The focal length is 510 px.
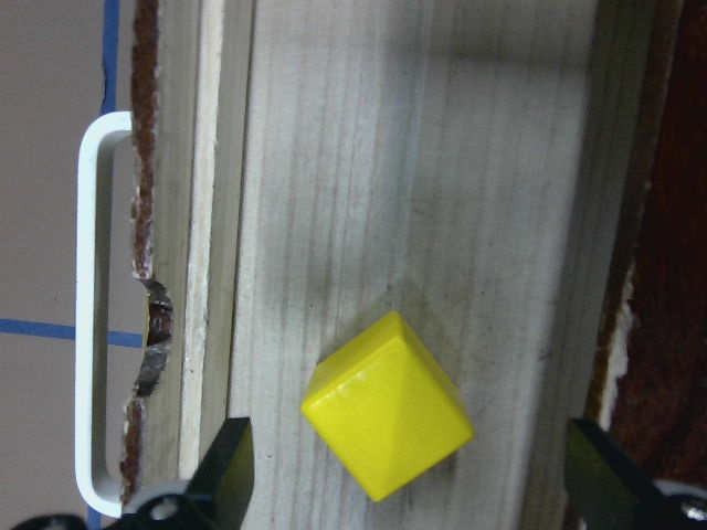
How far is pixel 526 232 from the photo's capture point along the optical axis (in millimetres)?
229

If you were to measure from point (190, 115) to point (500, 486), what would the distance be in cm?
21.3

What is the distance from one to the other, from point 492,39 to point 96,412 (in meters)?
0.229

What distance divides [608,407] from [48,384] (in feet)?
1.185

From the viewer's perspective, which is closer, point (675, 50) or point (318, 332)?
point (675, 50)

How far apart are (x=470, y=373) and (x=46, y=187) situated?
0.301 meters

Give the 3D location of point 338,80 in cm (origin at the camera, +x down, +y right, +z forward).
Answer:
(-8.1, -0.8, 22.3)

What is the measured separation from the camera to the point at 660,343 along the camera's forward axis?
148mm

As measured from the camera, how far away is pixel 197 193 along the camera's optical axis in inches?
7.44

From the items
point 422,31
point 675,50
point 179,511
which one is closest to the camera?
point 179,511

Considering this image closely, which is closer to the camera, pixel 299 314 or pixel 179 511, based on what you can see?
pixel 179 511

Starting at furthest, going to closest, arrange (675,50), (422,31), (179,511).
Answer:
(422,31) → (675,50) → (179,511)

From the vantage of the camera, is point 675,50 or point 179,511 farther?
point 675,50

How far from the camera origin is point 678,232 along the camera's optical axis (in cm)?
14.4

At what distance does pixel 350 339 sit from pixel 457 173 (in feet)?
0.292

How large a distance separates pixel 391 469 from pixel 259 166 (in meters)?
0.138

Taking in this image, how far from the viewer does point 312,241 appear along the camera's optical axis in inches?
9.11

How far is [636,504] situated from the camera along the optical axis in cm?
11.0

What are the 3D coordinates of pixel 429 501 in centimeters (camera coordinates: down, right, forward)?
(11.3, 3.5, 24.7)

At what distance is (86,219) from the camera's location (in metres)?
0.195

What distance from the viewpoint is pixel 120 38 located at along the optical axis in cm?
33.4

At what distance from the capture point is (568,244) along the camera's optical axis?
230 mm

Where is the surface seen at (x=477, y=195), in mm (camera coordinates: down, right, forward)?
(-32, 54, 228)
